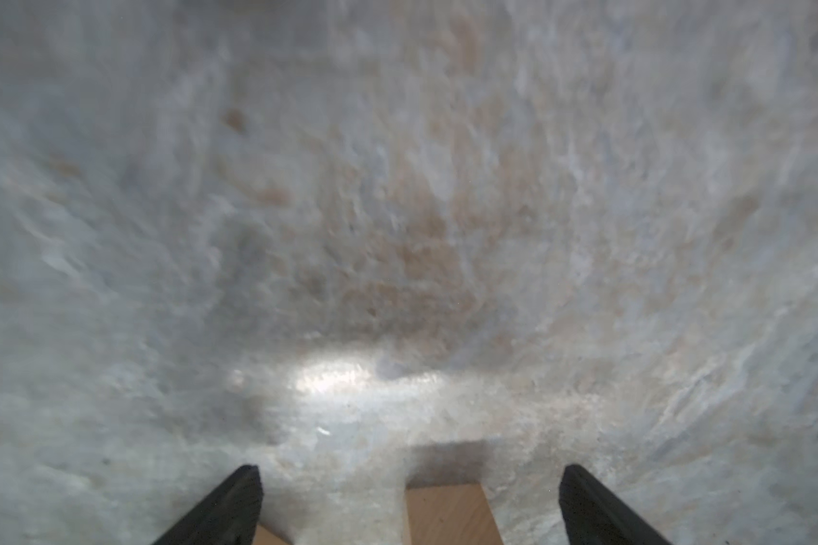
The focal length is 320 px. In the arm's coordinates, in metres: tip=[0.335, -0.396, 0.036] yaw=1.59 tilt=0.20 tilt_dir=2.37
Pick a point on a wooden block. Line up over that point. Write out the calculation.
Wooden block: pixel (453, 542)
Going straight down, the gripper lands at: (405, 432)
Gap right in the picture ≈ 0.013 m
Gap up in the picture ≈ -0.025 m
Picture right, in the arm's axes = (cos(yaw), sin(yaw)) = (cos(1.59), sin(1.59)) = (-0.019, 1.000)
Picture up, in the arm's axes = (-sin(yaw), cos(yaw)) = (-1.000, -0.019)
Move = gap right × picture right + gap up × picture up = 0.013 × (-0.019, 1.000) + (-0.025) × (-1.000, -0.019) = (0.025, 0.013) m
New position = tip + move = (0.335, -0.396) + (0.025, 0.013) = (0.360, -0.383) m
Distance to move = √(0.025² + 0.013²) = 0.028 m
Lined up to begin with (within 0.02 m)? 0.028 ≥ 0.02, so no
